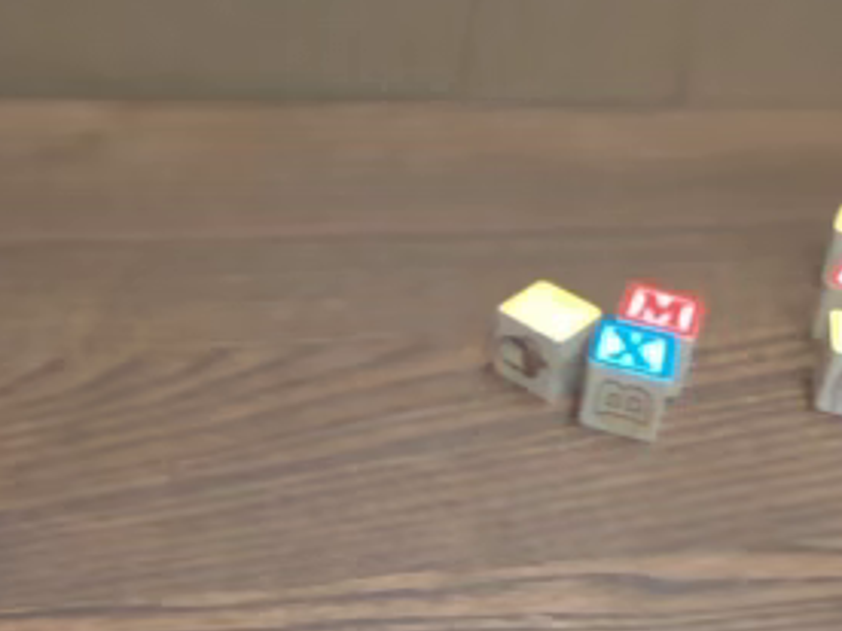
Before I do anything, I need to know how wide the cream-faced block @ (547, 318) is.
3.5 cm
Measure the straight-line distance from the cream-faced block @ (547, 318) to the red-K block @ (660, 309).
4.8 cm
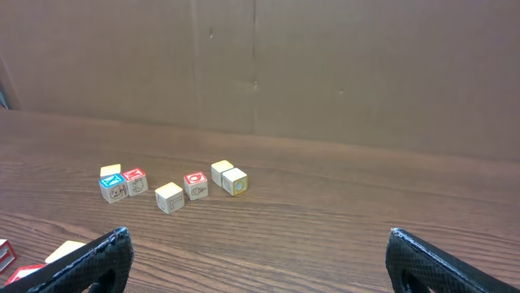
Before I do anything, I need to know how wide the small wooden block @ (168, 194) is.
3.9 cm
